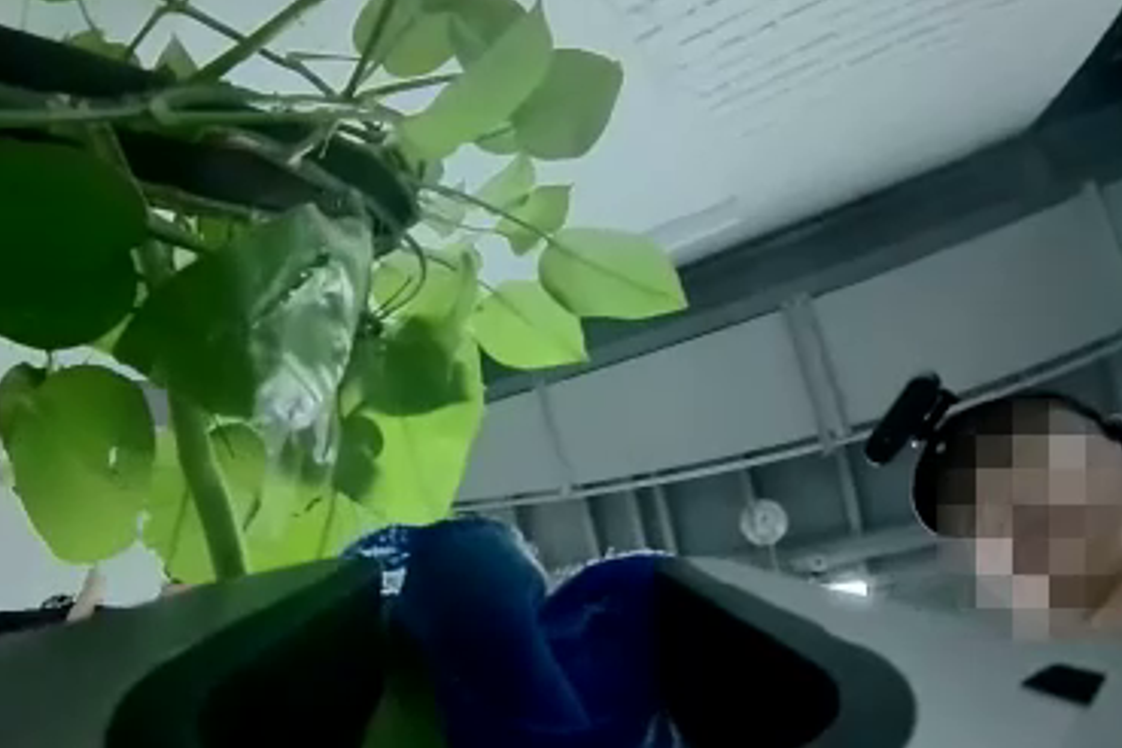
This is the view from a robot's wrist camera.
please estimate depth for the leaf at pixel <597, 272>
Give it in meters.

0.483 meters

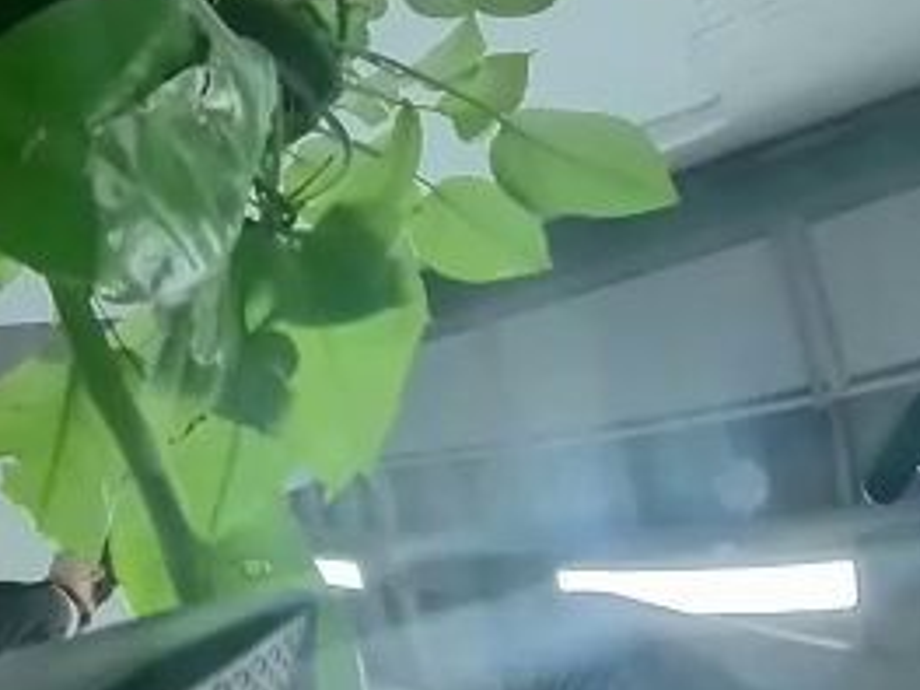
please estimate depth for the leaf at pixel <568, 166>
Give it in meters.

0.428 meters

